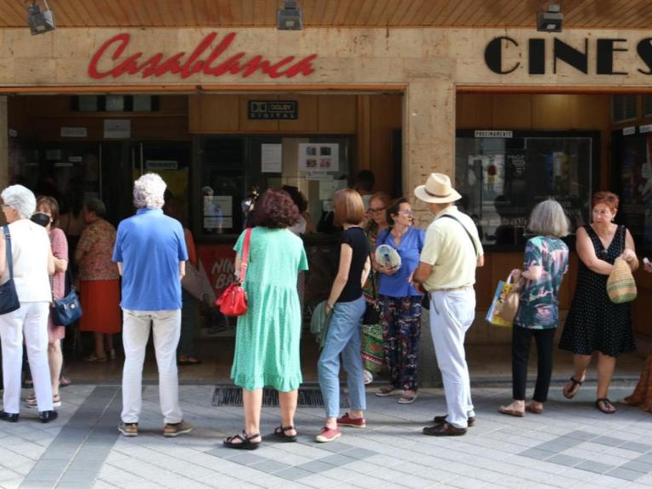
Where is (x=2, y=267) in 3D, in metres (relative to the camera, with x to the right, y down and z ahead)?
(-2.36, 0.17, 6.55)

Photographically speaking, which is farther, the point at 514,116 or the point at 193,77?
the point at 514,116

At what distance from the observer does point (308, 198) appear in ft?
35.5

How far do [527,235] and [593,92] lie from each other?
2446mm

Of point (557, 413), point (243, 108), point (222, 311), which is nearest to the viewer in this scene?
point (222, 311)

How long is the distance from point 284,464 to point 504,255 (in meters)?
5.41

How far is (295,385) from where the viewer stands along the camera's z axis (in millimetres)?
6239

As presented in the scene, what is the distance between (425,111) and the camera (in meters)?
8.29

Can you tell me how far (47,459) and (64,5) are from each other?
3774 millimetres

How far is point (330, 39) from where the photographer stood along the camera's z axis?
8223 mm

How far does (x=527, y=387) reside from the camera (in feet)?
27.2

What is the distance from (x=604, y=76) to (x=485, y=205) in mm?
2539

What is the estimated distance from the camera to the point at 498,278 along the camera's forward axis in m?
10.6

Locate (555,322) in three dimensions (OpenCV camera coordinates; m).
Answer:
(1.79, 0.60, 7.13)

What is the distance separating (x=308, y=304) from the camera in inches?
405

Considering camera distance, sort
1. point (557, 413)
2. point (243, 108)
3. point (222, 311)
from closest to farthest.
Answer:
point (222, 311) → point (557, 413) → point (243, 108)

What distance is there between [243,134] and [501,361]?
394 cm

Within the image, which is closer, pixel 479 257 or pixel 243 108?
pixel 479 257

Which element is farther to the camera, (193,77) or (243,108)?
(243,108)

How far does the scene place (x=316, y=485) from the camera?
5469 mm

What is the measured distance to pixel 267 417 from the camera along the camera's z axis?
23.5 feet

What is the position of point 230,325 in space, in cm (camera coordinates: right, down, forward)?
(-114, 97, 1085)

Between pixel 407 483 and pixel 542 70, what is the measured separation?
4.40 meters
